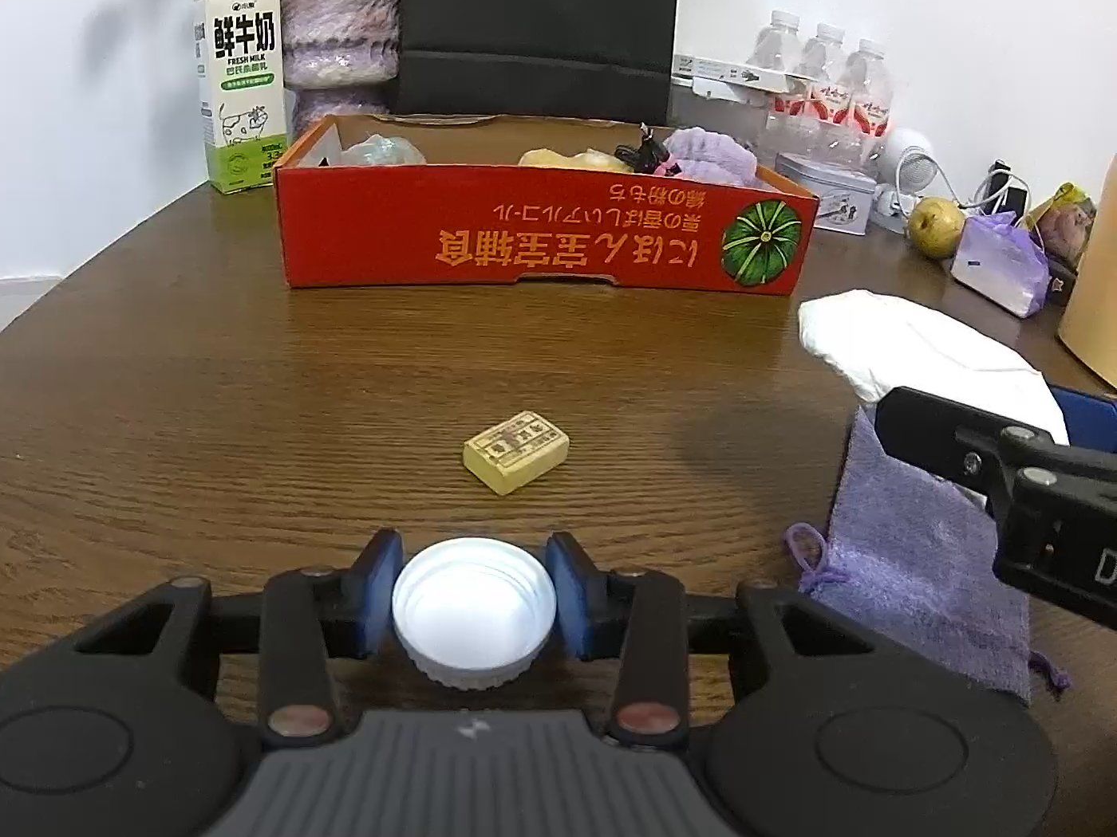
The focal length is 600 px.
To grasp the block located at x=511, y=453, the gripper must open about 2.3 cm.
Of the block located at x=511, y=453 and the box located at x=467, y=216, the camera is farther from the box.
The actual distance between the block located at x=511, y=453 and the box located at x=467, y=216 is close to 16.0 cm.
